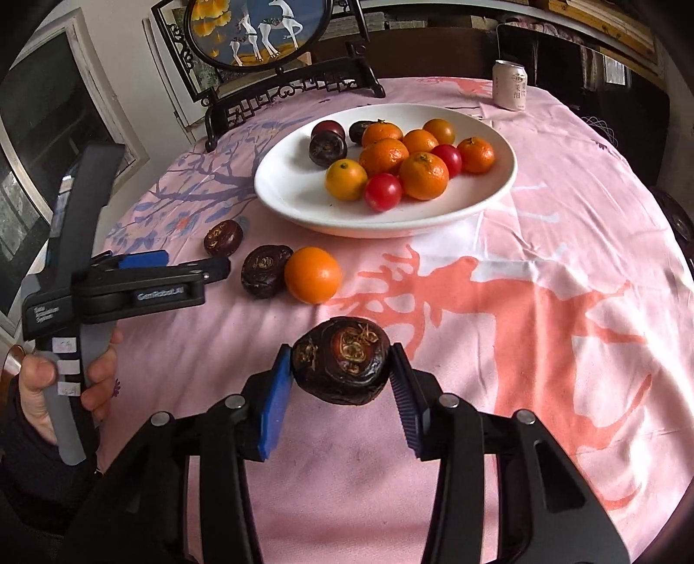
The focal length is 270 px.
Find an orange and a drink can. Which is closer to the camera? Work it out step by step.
Orange: at (313, 274), depth ~ 16.4 cm
Drink can: at (510, 85), depth ~ 28.5 cm
Depths: 16.4 < 28.5
Closer: orange
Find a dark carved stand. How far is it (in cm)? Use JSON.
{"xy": [318, 77], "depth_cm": 44.6}
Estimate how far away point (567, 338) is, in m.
0.117
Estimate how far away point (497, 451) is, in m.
0.060
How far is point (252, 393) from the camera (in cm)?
8.2
